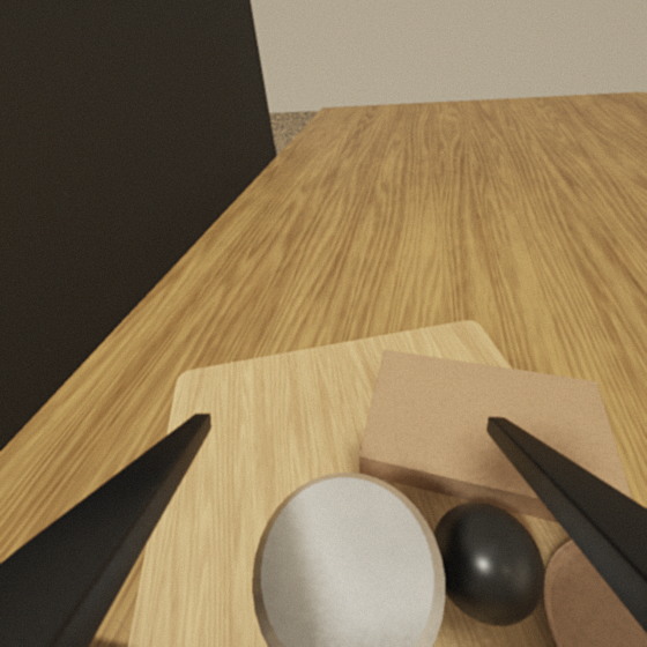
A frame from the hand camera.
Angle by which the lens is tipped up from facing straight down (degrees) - 48°
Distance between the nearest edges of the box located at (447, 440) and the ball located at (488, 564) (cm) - 1.4 centimetres
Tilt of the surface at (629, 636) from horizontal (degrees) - 0°
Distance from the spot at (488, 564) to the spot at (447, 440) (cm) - 8.5 centimetres
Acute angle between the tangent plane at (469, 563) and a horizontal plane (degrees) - 36°
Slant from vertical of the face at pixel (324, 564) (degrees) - 90°
